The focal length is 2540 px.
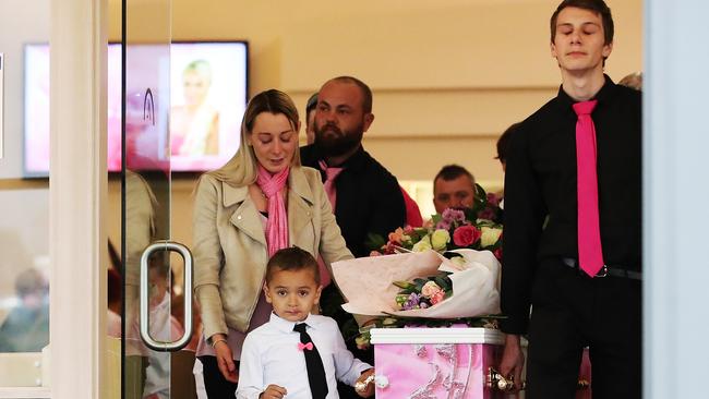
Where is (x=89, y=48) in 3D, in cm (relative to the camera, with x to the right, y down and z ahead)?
(-76, -43, 732)

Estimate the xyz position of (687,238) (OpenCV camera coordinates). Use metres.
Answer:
(0.68, 0.08, 5.19)

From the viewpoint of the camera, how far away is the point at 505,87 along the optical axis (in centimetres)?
1386

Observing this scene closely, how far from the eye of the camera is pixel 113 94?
749cm

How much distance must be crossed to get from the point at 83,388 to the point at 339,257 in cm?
257

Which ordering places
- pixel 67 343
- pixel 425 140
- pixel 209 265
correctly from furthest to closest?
pixel 425 140, pixel 209 265, pixel 67 343

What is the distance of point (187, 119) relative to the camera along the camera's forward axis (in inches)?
566

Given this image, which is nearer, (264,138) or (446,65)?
(264,138)

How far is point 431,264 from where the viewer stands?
8220 mm

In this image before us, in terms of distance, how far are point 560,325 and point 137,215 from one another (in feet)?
4.42

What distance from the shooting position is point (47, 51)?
7.38 m

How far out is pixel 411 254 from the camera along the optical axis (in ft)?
26.9

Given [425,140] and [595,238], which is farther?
[425,140]

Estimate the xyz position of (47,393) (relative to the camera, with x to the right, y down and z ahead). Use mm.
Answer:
(-873, 550, 7229)

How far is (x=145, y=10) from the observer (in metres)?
7.85

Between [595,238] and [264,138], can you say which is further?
[264,138]

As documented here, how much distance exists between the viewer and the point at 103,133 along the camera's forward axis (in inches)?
290

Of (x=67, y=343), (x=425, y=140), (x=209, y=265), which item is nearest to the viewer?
(x=67, y=343)

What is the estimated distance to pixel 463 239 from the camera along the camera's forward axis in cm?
862

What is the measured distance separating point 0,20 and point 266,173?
2373mm

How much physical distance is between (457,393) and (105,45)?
152cm

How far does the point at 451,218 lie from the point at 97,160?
1.90m

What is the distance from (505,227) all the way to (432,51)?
6.34 m
